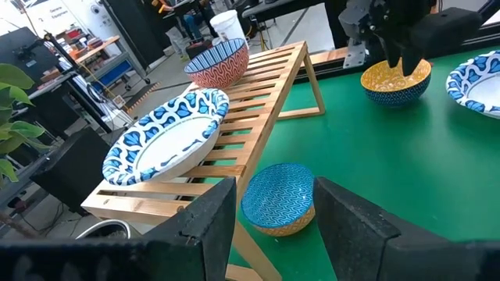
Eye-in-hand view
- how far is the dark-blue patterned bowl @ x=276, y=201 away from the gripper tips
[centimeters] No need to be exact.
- My estimate: 32 centimeters.
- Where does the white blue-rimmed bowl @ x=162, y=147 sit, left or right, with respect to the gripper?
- Left, no doubt.
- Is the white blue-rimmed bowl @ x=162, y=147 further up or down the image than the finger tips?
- The white blue-rimmed bowl @ x=162, y=147 is further up in the image.
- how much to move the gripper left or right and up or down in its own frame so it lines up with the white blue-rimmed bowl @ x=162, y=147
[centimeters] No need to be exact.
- The gripper should go 14 centimeters left and 8 centimeters down.
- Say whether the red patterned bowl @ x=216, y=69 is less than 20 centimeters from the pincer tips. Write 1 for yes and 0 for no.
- 0
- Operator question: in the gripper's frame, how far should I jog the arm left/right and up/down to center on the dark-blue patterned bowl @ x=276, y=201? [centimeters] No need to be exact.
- Shift 3 centimeters right and 18 centimeters down.
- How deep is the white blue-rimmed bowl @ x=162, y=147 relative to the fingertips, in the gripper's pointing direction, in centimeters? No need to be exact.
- Roughly 25 centimeters ahead of the tips.
